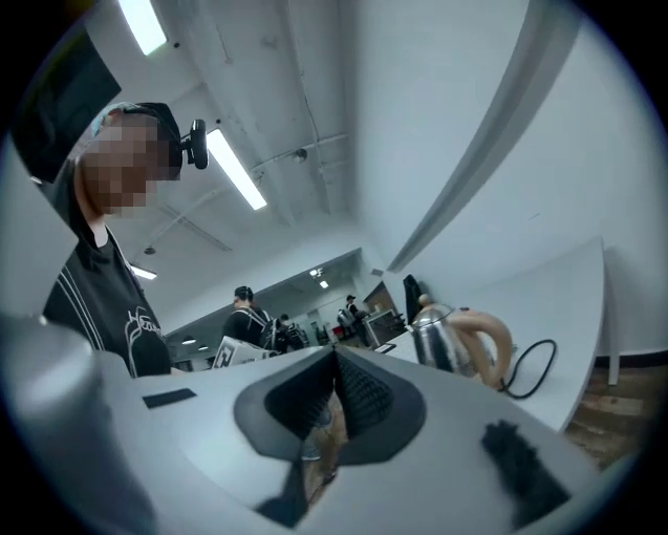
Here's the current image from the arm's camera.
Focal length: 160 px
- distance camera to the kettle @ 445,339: 9 in
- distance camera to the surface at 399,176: 49 in
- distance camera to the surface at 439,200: 39 in
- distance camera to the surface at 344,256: 120 in
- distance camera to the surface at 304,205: 118 in
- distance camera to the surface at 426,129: 28 in
